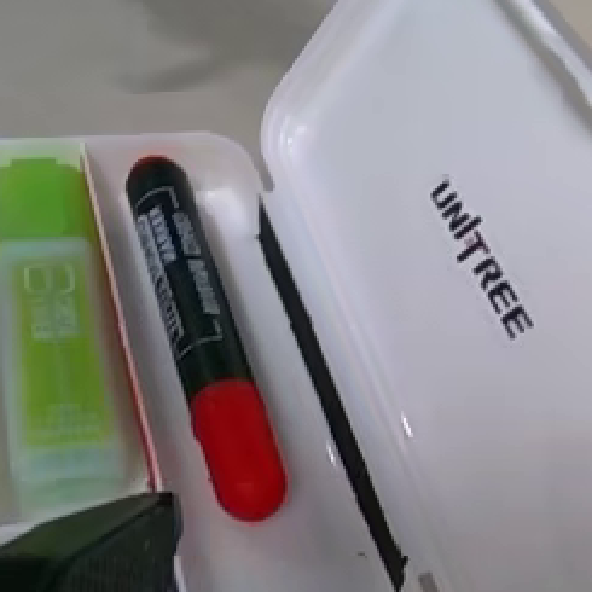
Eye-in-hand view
Tell which is farther away: the lime-green marker at <51, 329> or the lid at <583, 397>. -> The lime-green marker.
Planning a pinch grasp on the red marker at <230, 416>: how wide is it? -> 1.7 cm.
i need the depth for the red marker at <230, 416> -> 22.4 cm.
